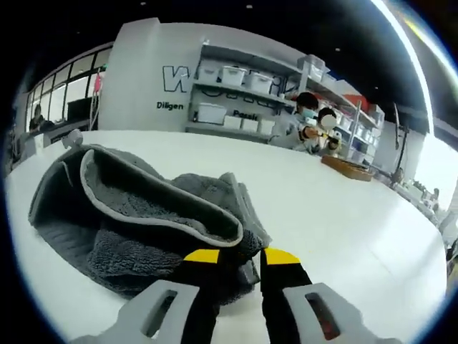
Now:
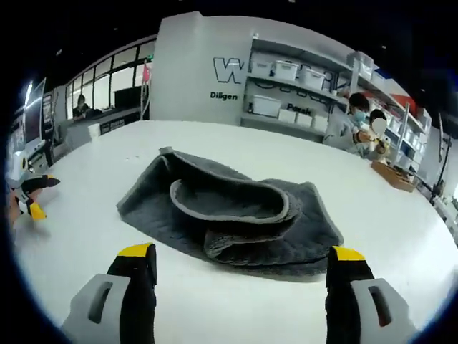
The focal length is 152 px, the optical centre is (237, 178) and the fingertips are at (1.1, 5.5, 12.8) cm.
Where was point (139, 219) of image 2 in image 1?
[49, 231]
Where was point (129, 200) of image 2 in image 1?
[36, 206]
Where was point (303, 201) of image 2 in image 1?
[215, 196]
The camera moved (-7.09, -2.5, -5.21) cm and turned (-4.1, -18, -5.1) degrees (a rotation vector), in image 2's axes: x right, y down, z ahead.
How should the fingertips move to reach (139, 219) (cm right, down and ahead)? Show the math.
In image 1: (49, 231)
Lens distortion: too large to triangulate
Depth ~ 19.8 cm
Right of the camera ~ -15.3 cm
Down from the camera ~ 6.3 cm
From the fingertips = (right, down, depth) - fingertips = (-15.3, 6.3, 19.8) - (1.1, 5.5, 12.8) = (-16.4, 0.8, 7.0) cm
If I closed now, would that point be between the fingertips? no
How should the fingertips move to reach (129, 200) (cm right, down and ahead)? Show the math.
In image 1: (36, 206)
Lens distortion: too large to triangulate
Depth ~ 20.0 cm
Right of the camera ~ -17.6 cm
Down from the camera ~ 3.5 cm
From the fingertips = (right, down, depth) - fingertips = (-17.6, 3.5, 20.0) - (1.1, 5.5, 12.8) = (-18.7, -2.0, 7.2) cm
If I closed now, would that point be between the fingertips? no
